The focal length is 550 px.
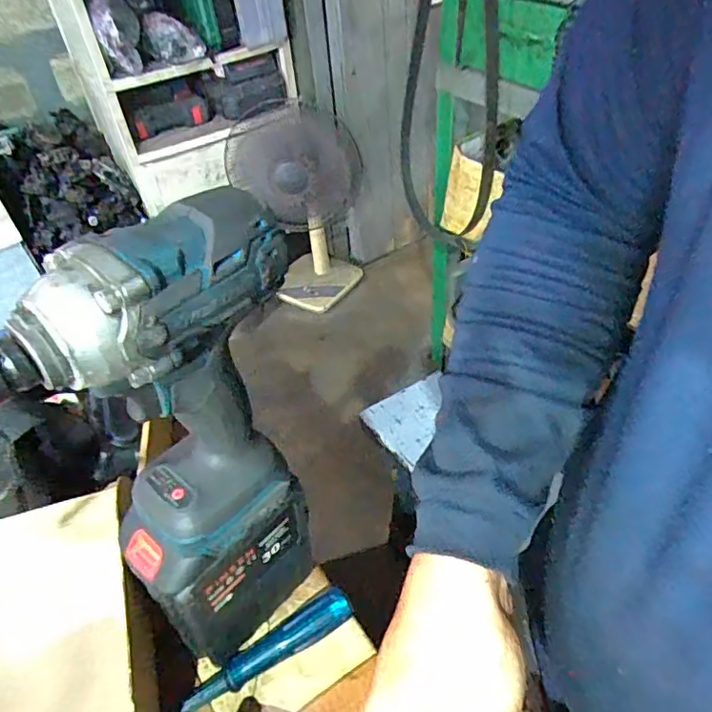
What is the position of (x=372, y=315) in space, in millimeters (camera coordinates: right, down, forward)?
(62, -150, 2047)

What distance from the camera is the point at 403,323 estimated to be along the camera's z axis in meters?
2.01

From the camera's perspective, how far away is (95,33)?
1.42m

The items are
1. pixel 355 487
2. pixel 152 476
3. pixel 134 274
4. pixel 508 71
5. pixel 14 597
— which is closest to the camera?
pixel 134 274

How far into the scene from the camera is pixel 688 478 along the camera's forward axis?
0.20m

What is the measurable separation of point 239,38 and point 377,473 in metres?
1.35

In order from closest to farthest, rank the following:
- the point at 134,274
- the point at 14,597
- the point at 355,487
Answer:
the point at 134,274, the point at 14,597, the point at 355,487

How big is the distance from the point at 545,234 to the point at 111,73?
1598mm

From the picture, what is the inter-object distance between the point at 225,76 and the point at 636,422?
187.8cm

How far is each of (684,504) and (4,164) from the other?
183.2 cm

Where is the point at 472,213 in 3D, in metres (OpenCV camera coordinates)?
(0.213, -0.260, 1.005)

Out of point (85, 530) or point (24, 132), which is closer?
point (85, 530)

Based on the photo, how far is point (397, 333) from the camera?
1991 mm

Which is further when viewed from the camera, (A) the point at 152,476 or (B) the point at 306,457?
(B) the point at 306,457

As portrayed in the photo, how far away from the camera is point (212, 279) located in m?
0.25

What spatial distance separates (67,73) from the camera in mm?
1759

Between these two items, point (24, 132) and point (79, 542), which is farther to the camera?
point (24, 132)

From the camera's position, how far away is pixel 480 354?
0.31 m

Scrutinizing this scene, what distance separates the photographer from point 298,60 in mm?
2046

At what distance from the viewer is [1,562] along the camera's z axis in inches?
17.34

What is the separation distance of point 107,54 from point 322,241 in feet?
2.89

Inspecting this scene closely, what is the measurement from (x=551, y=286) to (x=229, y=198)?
179mm

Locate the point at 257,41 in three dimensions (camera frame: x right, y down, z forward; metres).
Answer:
(-0.298, -0.950, 1.669)
